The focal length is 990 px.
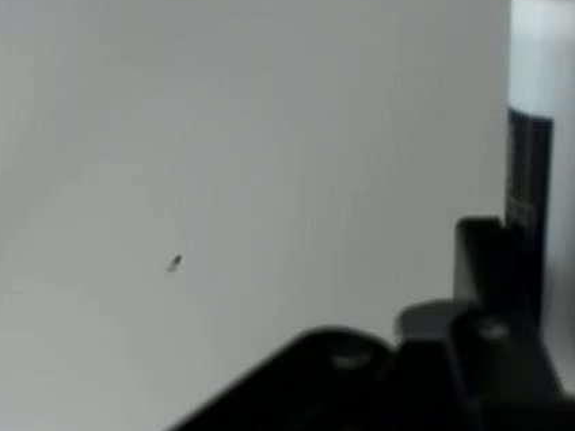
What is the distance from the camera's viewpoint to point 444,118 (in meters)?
0.361

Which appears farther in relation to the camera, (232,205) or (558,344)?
(232,205)

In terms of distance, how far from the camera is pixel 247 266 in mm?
295

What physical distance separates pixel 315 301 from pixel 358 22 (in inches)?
6.09

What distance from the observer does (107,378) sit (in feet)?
0.857

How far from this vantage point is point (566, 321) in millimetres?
154

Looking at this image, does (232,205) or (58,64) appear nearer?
(232,205)

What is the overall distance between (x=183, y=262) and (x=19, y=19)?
0.437 ft

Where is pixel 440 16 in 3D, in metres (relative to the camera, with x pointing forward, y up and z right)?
(0.414, 0.084, 0.065)

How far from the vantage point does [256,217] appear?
1.018ft

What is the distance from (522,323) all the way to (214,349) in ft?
0.508

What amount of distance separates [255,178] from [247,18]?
94mm

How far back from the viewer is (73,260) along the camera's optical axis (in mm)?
288

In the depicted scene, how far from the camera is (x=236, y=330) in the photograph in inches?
10.92

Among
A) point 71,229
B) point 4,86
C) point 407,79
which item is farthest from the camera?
point 407,79

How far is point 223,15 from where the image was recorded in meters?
0.390

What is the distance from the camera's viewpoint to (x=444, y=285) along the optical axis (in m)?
0.299

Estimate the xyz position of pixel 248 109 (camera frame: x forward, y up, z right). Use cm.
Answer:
(34.9, 3.7, -1.3)

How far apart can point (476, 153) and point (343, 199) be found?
0.058 m

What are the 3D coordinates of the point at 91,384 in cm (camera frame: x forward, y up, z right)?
(25.9, -4.3, -4.9)

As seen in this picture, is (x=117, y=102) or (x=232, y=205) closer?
(x=232, y=205)

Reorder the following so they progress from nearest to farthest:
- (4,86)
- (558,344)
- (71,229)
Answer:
(558,344) < (71,229) < (4,86)

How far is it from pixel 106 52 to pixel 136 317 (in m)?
0.124
